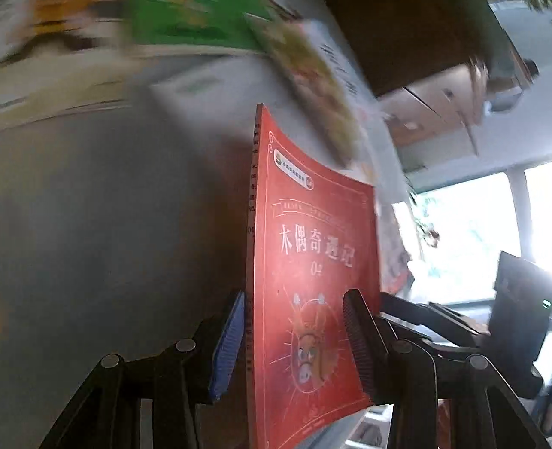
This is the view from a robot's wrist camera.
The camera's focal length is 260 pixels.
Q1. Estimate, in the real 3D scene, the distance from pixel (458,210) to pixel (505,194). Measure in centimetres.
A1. 37.0 centimetres

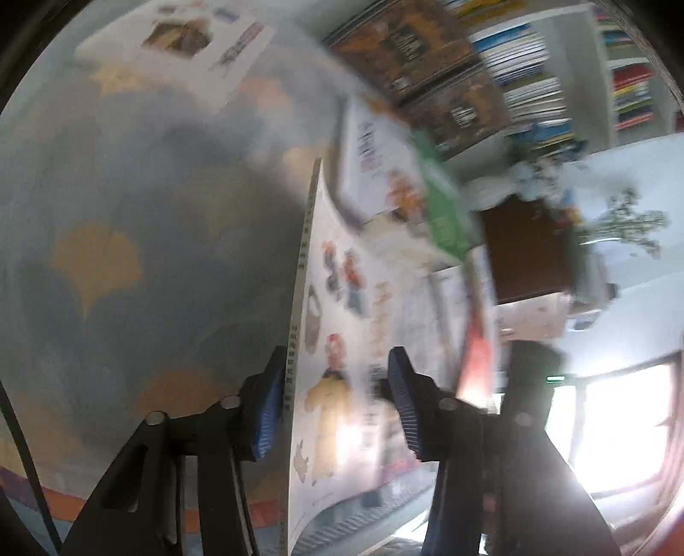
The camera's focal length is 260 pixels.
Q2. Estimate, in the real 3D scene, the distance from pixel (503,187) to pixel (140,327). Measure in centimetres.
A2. 75.1 centimetres

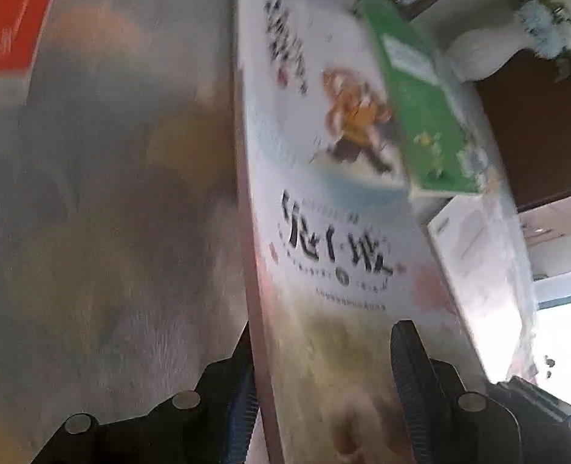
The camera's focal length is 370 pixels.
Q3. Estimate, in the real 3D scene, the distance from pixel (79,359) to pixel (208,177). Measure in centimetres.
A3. 11.0 centimetres

